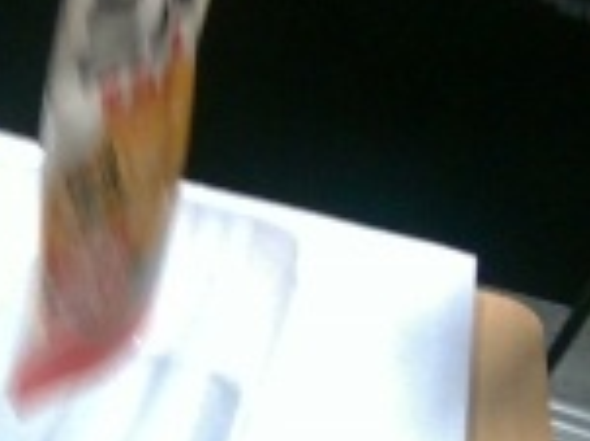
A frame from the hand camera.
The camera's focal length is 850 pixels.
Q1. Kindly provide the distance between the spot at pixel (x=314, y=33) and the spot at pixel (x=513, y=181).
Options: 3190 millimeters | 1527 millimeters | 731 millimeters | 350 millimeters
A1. 350 millimeters

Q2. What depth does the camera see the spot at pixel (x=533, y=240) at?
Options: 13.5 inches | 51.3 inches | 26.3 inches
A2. 51.3 inches

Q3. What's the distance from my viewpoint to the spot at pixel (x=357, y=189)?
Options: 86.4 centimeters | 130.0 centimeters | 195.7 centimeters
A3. 130.0 centimeters

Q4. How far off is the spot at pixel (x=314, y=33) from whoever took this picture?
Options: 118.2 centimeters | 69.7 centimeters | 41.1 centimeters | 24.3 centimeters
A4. 118.2 centimeters

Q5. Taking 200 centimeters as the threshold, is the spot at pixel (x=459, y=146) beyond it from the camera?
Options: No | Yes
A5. No

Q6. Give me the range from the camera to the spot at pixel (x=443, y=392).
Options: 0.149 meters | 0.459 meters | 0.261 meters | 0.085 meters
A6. 0.459 meters

